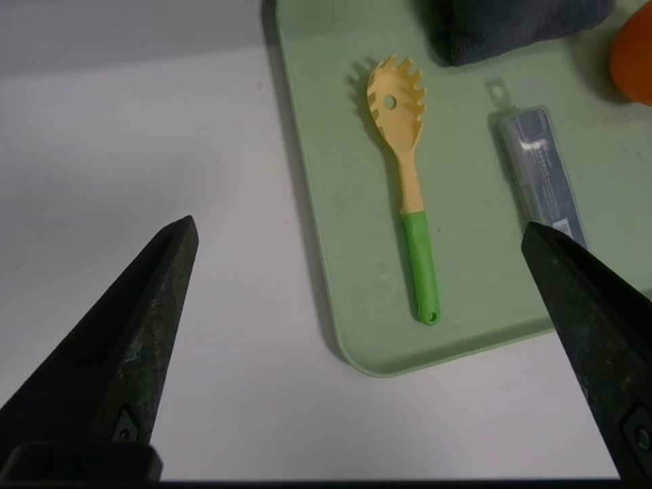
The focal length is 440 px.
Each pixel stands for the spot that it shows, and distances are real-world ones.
How far is the spot at 333,351 away from the spot at 229,454?
roughly 9.2 cm
Where along the depth axis is the spot at 205,335, counting from the camera?
roughly 27.2 cm
Which one is farther, camera-wise: the spot at 18,359 or the spot at 347,452?
the spot at 347,452
does the camera sit more than 40 cm from the spot at 403,401
nope
The spot at 229,454 is how far from the camera?
roughly 27.4 cm
Next, the distance between the spot at 427,323 and the spot at 18,359.
roughly 24.9 cm
What's the camera's distance to the spot at 333,351?
roughly 29.0 cm
